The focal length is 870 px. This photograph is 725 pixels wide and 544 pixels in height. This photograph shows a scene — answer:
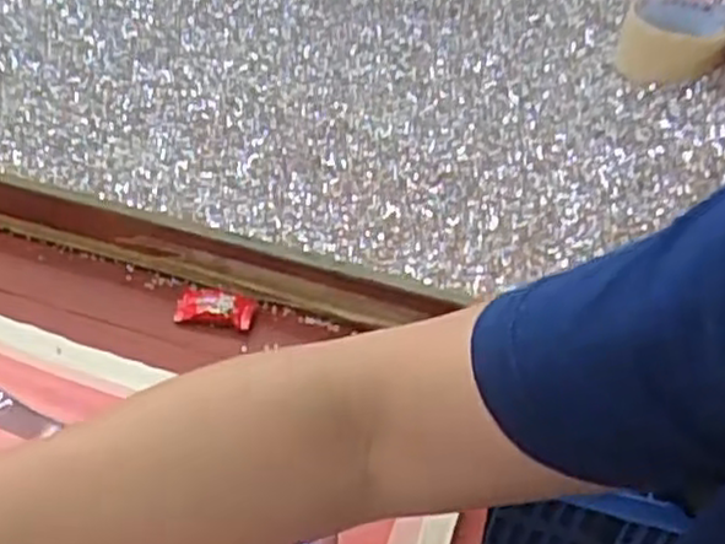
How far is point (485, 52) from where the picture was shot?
88.2 centimetres

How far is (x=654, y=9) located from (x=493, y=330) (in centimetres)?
61.1

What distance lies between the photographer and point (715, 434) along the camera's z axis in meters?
0.293

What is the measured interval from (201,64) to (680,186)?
1.354 ft

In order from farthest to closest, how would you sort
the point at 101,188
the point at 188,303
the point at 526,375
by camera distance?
1. the point at 101,188
2. the point at 188,303
3. the point at 526,375

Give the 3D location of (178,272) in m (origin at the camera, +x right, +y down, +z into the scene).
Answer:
(-0.127, 0.001, 0.576)

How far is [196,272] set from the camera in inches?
22.56

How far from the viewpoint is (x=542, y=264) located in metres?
0.640

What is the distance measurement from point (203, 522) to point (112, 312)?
24.1 centimetres

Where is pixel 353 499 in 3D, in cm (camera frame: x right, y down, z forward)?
(-0.5, 9.4, 35.3)

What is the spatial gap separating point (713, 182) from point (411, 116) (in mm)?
236

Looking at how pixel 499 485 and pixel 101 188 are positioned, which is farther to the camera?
pixel 101 188

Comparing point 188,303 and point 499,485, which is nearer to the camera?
point 499,485

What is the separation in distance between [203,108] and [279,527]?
480mm

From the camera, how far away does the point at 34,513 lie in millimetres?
319

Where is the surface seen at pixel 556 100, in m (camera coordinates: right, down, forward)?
(0.159, -0.145, 0.815)

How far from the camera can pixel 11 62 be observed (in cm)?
77.4

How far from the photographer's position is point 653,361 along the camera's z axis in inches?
11.71

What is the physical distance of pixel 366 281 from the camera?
0.553 m

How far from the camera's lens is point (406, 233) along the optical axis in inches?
25.61

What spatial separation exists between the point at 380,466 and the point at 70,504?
125mm

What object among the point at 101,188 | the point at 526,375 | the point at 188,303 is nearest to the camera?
the point at 526,375

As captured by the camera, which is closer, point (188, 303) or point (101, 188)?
point (188, 303)
